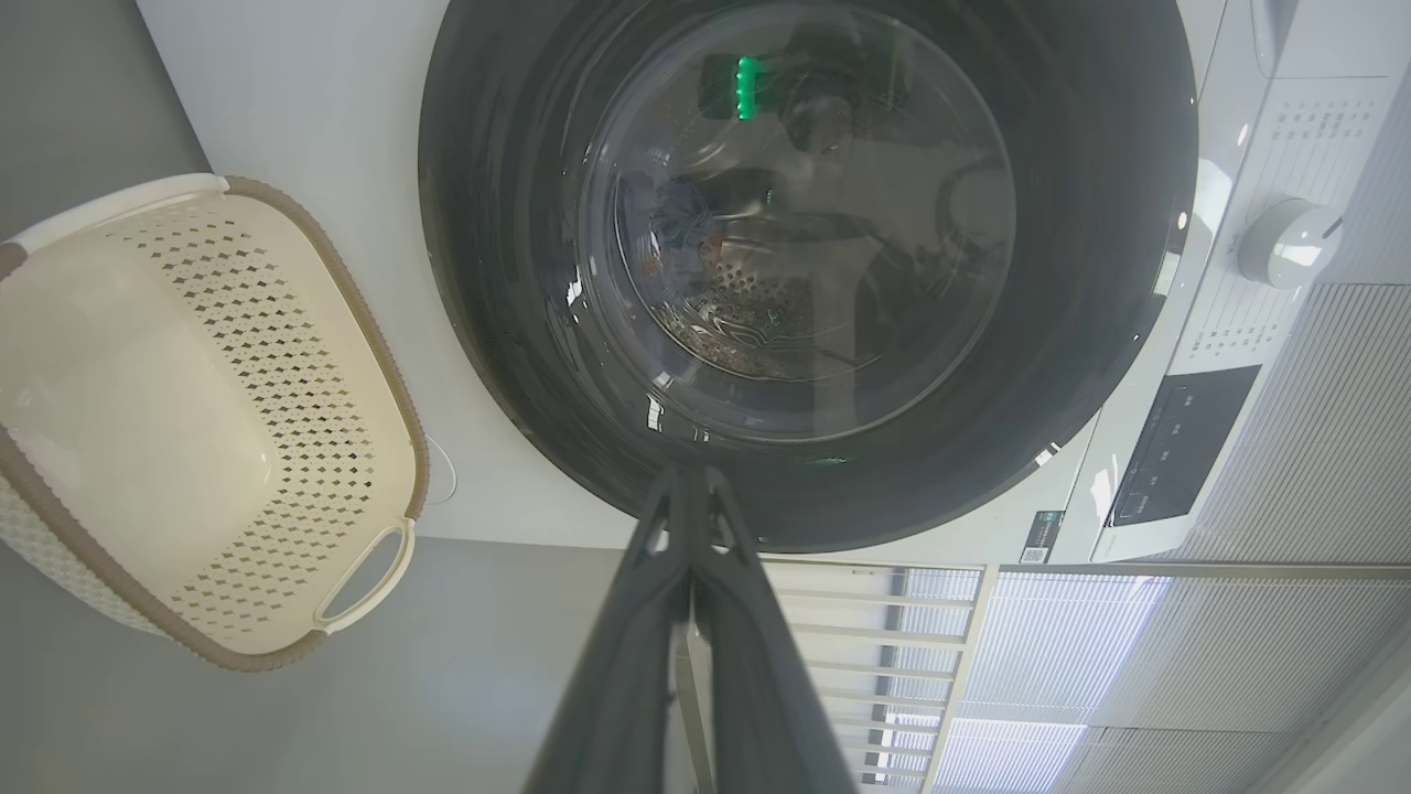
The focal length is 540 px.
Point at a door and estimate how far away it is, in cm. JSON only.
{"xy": [497, 221], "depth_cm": 36.2}
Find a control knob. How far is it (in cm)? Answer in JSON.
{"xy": [1285, 242], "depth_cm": 31.2}
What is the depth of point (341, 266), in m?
0.396
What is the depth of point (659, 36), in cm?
34.1
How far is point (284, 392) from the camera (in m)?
0.449
